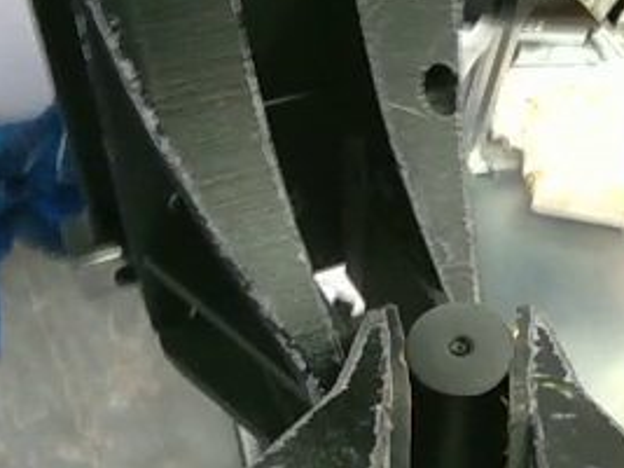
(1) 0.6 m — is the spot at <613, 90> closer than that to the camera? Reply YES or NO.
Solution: NO
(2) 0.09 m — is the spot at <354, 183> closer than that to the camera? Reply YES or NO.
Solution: NO
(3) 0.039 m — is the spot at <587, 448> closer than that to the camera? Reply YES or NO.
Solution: NO
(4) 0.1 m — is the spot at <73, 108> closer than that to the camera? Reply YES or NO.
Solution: NO
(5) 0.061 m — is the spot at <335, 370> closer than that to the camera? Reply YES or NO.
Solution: NO
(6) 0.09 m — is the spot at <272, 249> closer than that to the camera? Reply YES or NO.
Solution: NO
